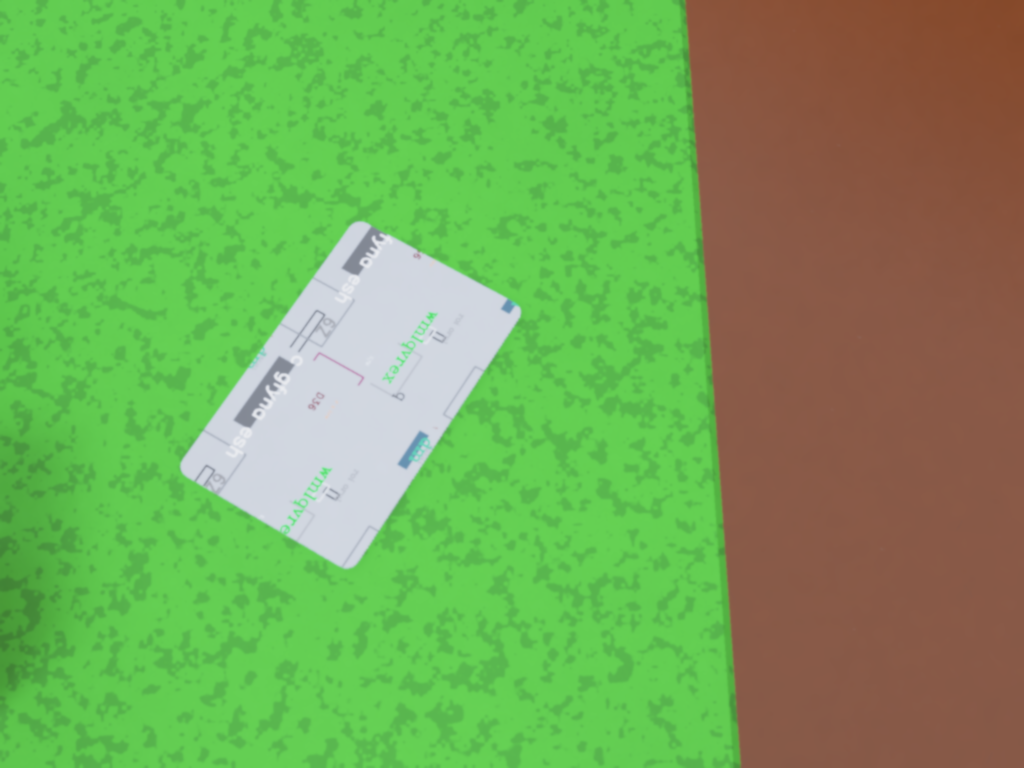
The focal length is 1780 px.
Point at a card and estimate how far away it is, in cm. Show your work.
Pixel: (351, 393)
Edge pixels: (263, 521), (435, 261)
Size in the image = √((435 − 263)² + (521 − 261)²) = 312 px
Physical size ≈ 8.6 cm
Depth = focal length × physical size ÷ size in the image = 1780 × 8.6 ÷ 312 = 49.1 cm
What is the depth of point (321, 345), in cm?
47.5
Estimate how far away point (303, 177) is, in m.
0.497
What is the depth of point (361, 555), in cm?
45.2
